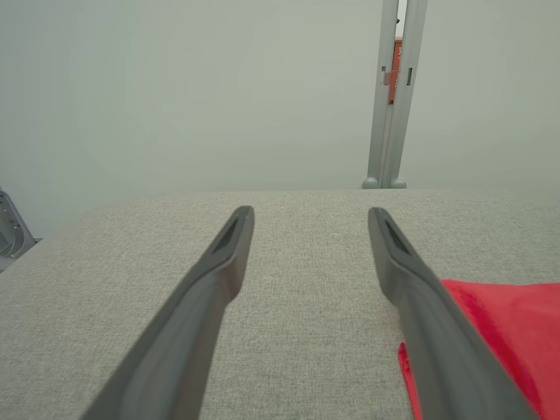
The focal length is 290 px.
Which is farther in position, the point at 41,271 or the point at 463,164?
the point at 463,164

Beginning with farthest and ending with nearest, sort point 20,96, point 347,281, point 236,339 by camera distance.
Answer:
point 20,96, point 347,281, point 236,339

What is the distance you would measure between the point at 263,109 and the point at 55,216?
2.230 ft

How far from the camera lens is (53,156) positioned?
74.5 centimetres

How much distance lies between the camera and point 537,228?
0.290 metres

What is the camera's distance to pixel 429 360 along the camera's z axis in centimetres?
5.9

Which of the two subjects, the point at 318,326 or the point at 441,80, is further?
the point at 441,80

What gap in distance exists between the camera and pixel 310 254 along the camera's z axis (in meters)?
0.281

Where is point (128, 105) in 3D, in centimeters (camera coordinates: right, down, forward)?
(-34.6, -24.0, 66.6)

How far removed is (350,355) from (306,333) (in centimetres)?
3.4

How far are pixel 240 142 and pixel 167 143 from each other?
179 mm

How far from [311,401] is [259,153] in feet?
1.950

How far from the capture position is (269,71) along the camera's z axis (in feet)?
1.987

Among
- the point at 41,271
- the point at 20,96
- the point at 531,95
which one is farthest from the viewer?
the point at 20,96

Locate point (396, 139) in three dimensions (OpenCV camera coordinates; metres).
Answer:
(0.279, -0.169, 0.654)

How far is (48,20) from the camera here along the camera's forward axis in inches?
22.86

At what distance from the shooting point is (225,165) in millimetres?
729

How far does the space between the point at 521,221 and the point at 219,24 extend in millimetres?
616

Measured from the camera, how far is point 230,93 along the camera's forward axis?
636 millimetres

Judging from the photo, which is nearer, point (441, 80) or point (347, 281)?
point (347, 281)

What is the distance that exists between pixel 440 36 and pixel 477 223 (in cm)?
43.8

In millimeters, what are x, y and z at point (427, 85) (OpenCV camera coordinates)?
(319, -270, 580)

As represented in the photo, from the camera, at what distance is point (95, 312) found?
248mm
